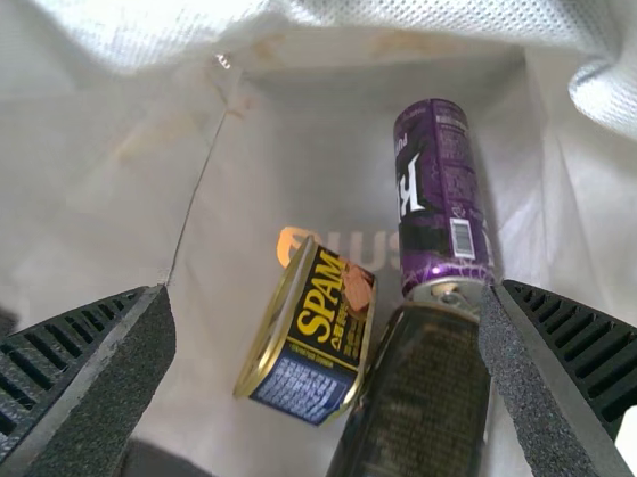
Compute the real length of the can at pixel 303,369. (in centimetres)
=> Measured along its longest side, the can at pixel 303,369 is about 9.0 centimeters.
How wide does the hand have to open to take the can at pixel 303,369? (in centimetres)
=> The true width of the can at pixel 303,369 is 6.0 centimeters.
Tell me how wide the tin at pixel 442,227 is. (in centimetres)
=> The real-world width of the tin at pixel 442,227 is close to 5.1 centimeters.
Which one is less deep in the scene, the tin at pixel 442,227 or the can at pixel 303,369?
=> The nearer to the camera, of the tin at pixel 442,227 and the can at pixel 303,369, is the can.
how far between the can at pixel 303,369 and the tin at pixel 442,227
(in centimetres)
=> The straight-line distance between the can at pixel 303,369 and the tin at pixel 442,227 is 11.5 centimeters.
